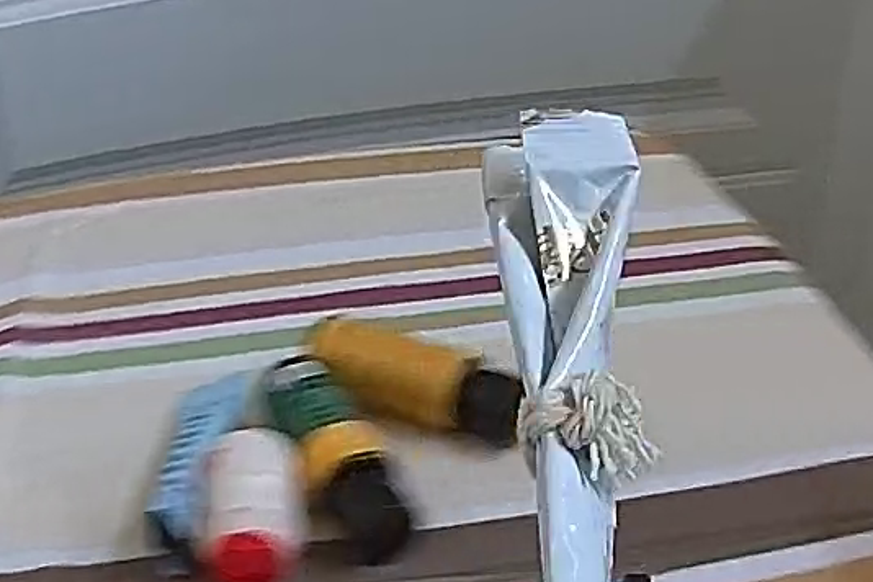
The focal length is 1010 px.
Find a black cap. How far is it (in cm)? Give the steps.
Pixel: (367, 502)
Edge pixels: (345, 464), (393, 557)
Span in the image = √((393 − 345)² + (557 − 464)²) = 105 px
Physical span ≈ 2.7 cm
Depth = focal length × physical span ÷ span in the image = 1010 × 2.7 ÷ 105 = 26.0 cm
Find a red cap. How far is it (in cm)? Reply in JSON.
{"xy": [249, 561], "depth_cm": 23.2}
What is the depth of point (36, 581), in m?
0.236
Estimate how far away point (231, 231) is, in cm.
39.0
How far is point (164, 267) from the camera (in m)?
0.365
